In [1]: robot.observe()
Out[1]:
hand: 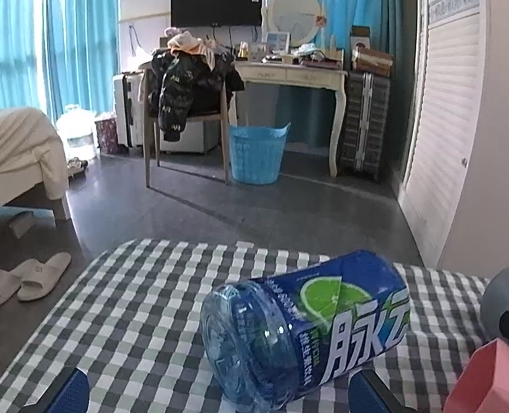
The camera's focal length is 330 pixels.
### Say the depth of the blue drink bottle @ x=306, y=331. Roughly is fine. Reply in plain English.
The blue drink bottle @ x=306, y=331 sits about 6 inches away.

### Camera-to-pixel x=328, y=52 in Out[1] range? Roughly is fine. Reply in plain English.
Pixel x=328, y=52 in Out[1] sits about 82 inches away.

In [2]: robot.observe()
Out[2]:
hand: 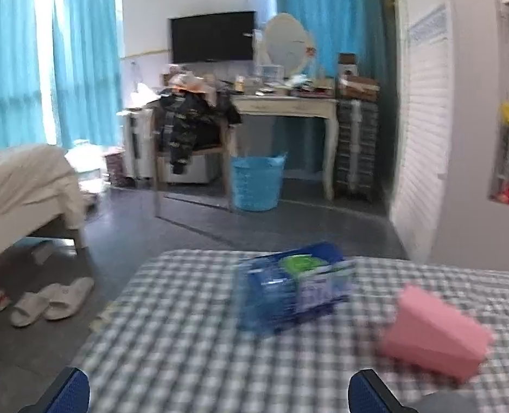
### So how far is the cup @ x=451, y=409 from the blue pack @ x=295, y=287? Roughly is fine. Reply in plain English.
Roughly 7 inches in a straight line.

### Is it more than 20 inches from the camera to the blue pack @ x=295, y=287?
Nope.

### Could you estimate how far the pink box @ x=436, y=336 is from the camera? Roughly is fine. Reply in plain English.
9 inches.

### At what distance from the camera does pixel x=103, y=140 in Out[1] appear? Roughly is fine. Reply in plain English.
Close to 100 inches.

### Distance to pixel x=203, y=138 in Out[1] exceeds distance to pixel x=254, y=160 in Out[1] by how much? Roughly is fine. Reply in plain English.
The gap is 19 inches.

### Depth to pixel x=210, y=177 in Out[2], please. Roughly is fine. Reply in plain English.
It's 104 inches away.

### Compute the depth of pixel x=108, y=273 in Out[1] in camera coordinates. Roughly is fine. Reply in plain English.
Roughly 10 inches from the viewpoint.

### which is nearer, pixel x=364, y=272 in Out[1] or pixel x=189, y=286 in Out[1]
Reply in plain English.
Should be pixel x=364, y=272 in Out[1].

